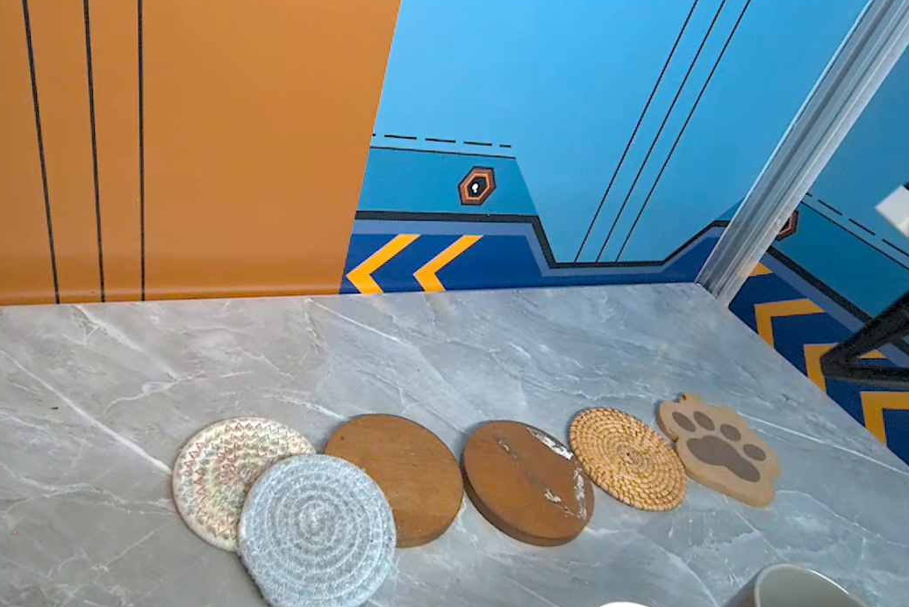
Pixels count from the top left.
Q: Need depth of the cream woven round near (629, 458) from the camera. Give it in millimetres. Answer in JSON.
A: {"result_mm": 528}
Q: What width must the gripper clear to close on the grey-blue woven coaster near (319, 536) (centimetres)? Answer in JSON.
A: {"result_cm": 10.1}
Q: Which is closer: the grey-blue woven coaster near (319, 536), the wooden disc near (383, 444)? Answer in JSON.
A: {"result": "grey-blue woven coaster"}
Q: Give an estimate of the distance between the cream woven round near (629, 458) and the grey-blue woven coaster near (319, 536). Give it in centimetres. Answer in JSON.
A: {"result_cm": 29.9}
